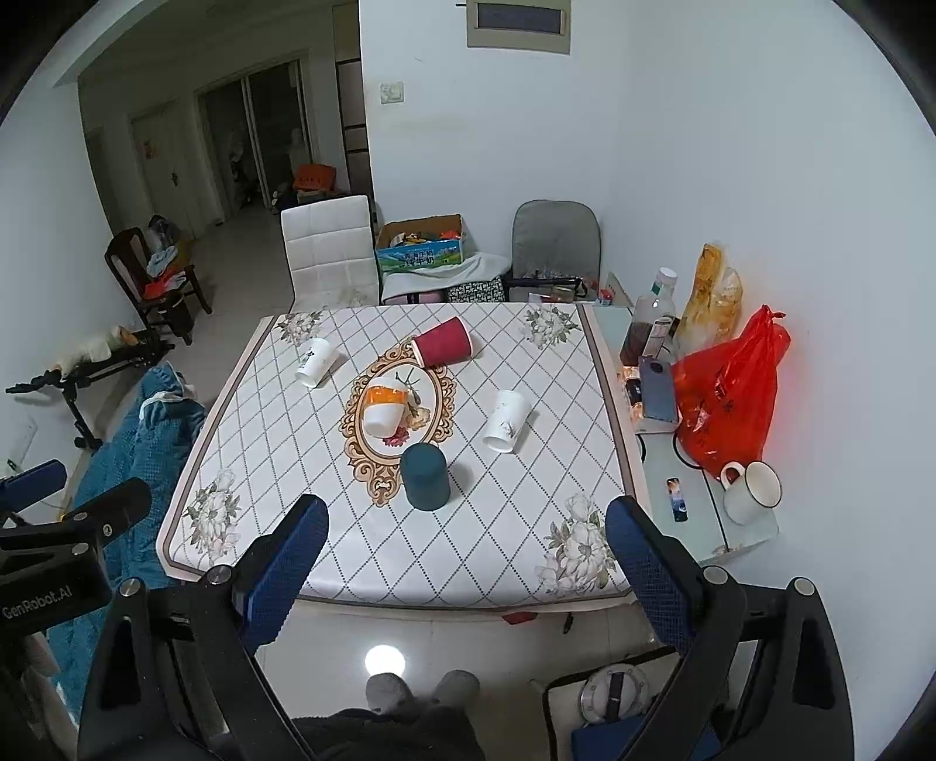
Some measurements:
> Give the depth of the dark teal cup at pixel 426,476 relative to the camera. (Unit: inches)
18.8
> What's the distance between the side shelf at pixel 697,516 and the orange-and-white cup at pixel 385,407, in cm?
58.3
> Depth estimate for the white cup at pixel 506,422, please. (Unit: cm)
58.8
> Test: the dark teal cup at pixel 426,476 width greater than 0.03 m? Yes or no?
Yes.
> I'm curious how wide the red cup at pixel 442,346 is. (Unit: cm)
10.5
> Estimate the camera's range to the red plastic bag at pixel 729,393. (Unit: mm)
497
